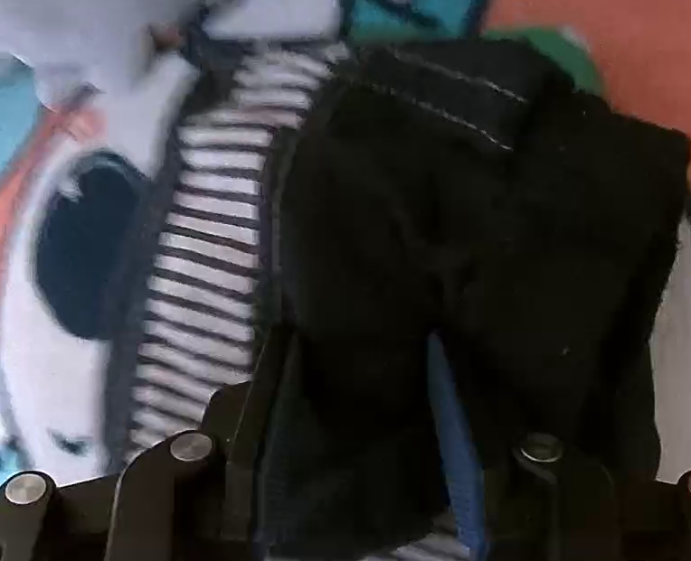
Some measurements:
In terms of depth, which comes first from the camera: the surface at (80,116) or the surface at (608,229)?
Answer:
surface at (608,229)
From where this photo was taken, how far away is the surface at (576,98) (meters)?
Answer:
0.105
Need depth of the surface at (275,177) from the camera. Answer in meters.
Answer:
0.137
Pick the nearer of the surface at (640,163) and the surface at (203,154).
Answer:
surface at (640,163)
